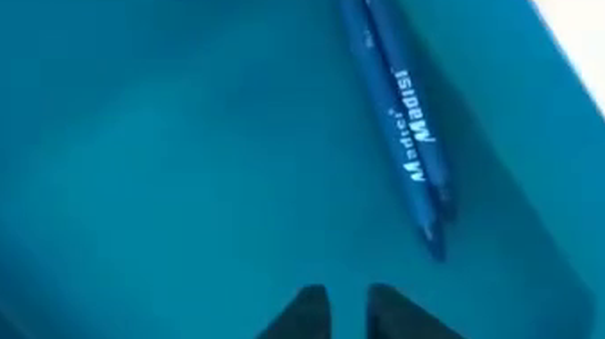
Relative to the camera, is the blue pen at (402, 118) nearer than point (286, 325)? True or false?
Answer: False.
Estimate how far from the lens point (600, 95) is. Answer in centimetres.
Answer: 18.2 cm.
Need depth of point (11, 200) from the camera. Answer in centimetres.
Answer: 19.0 cm.
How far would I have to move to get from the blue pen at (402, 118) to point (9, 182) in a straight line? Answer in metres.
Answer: 0.129 m.
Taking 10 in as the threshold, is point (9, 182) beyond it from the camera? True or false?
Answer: False.
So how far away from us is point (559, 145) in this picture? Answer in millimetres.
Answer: 142 mm.
